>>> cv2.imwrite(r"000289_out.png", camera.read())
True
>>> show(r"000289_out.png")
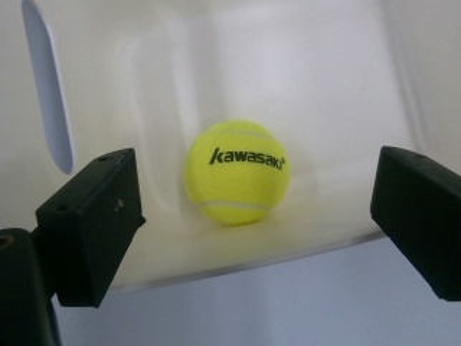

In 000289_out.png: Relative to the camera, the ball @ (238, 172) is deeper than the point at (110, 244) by 9.5 cm.
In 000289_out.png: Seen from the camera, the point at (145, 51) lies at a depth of 24.2 cm.
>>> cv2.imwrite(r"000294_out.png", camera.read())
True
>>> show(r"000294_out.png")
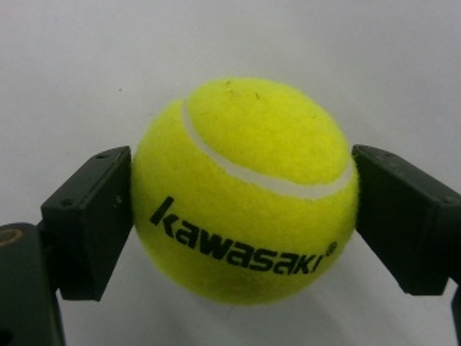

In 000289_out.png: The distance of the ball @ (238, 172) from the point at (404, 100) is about 15.6 cm.
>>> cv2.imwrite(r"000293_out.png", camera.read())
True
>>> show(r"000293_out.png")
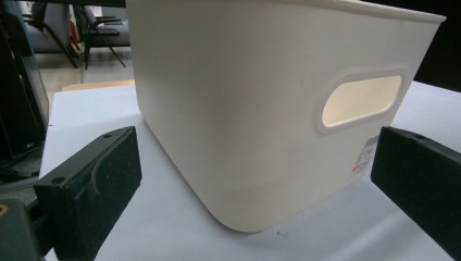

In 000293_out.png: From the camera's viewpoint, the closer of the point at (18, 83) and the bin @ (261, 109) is the bin @ (261, 109).
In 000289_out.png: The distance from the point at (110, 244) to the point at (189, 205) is 14.8 cm.
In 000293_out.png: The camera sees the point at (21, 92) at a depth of 117.1 cm.
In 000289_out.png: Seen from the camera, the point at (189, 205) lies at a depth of 22.9 cm.
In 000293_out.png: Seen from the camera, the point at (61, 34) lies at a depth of 269.1 cm.
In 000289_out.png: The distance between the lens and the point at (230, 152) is 17.7 cm.
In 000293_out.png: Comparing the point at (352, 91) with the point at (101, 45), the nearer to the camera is the point at (352, 91).
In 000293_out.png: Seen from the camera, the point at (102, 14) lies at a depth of 303.0 cm.
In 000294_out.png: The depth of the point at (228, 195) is 6.7 cm.
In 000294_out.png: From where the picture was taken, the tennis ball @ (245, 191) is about 6.7 cm away.
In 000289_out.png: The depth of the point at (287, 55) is 24.6 cm.
